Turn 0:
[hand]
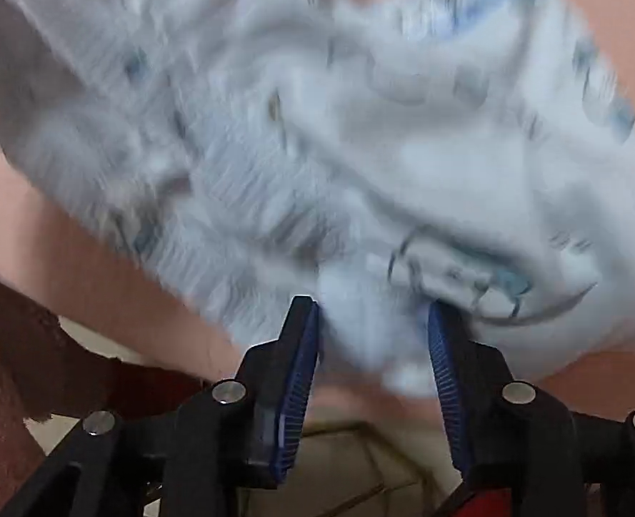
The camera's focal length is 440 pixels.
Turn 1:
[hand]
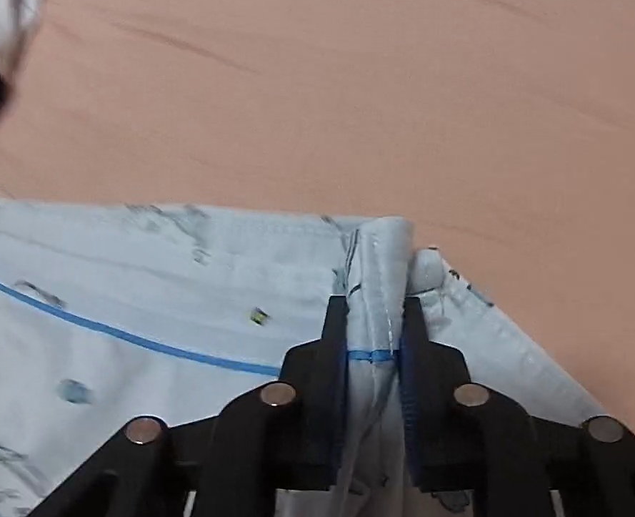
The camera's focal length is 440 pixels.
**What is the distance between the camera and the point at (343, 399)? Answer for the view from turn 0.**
158 mm

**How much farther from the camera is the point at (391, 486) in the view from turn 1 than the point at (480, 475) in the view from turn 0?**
35 mm

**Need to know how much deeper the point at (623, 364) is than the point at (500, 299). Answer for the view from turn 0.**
31 mm

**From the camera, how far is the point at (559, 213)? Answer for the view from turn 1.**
127 mm

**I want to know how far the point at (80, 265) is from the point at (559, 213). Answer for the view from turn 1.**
162 mm

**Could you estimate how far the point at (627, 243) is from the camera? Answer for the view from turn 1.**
119 mm

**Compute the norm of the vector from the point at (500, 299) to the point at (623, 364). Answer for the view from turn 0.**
81 mm

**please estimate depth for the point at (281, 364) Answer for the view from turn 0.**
90 mm

